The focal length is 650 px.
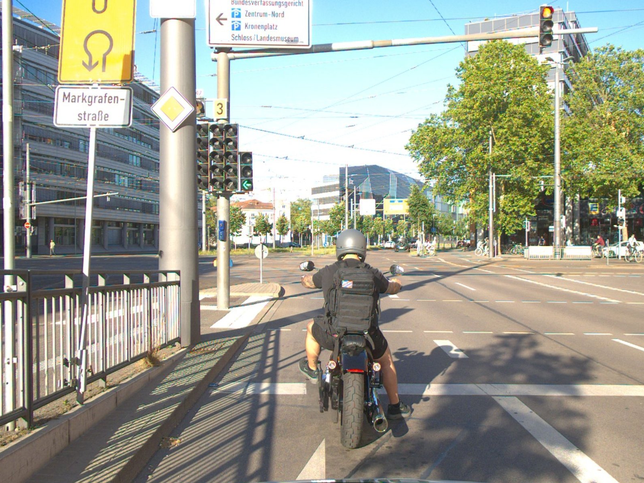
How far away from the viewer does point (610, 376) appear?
24.4 feet

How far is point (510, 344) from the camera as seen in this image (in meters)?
9.70

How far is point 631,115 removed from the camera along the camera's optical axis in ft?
197

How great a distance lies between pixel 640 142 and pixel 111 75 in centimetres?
6880

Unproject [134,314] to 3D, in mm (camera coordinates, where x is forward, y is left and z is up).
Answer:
(6306, 1796, -667)

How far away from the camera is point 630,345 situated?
9680 millimetres

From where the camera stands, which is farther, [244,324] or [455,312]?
[455,312]

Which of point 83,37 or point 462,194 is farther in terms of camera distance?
point 462,194

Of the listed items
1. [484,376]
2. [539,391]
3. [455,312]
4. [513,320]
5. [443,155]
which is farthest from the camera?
[443,155]

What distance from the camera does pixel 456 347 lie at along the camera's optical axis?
9.34 m

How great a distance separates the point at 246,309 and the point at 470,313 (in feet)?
15.7

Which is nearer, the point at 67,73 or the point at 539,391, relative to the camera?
the point at 67,73

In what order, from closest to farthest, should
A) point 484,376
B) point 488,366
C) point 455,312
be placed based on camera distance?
1. point 484,376
2. point 488,366
3. point 455,312

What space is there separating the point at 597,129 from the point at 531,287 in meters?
53.2

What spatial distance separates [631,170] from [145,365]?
6006cm

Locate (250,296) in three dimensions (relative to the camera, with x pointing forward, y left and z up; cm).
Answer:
(1683, 185, -136)

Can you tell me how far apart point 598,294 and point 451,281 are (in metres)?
6.22

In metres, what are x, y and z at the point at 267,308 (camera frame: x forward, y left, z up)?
(14.04, 1.18, -1.39)

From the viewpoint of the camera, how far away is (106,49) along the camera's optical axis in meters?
5.28

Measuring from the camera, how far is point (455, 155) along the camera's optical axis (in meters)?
61.6

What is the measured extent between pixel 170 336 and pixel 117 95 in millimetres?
3474

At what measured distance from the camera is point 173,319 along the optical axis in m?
8.09

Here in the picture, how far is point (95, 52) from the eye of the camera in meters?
5.26
